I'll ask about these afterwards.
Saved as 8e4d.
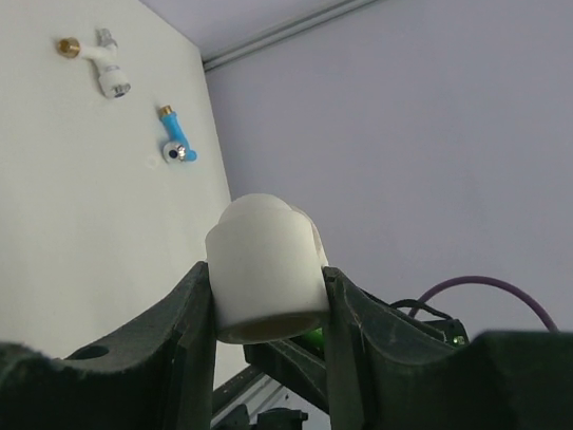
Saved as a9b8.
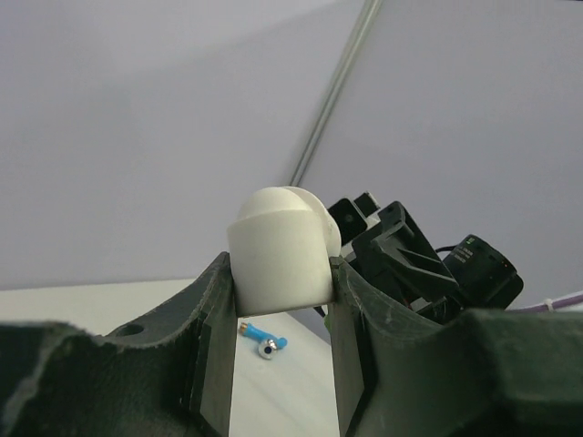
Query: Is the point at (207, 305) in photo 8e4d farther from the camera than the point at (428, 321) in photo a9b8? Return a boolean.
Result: true
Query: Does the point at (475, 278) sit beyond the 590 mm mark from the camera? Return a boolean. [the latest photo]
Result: false
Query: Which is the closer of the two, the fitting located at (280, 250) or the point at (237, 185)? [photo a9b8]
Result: the fitting located at (280, 250)
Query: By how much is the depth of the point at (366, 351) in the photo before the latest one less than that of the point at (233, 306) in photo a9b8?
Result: 51 mm
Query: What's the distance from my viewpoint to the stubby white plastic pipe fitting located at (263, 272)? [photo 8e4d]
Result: 109 mm
